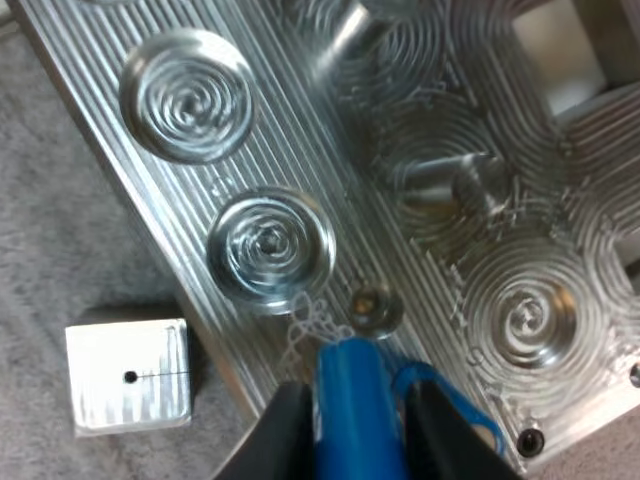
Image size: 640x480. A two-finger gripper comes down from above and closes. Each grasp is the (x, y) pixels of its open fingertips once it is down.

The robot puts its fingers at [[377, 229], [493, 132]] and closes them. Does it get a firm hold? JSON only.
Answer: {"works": true}

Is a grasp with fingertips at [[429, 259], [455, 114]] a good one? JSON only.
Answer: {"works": true}

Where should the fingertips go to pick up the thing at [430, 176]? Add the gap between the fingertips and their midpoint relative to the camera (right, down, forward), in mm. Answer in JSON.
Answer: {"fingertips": [[437, 123], [445, 247]], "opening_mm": 38, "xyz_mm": [35, -19, 185]}

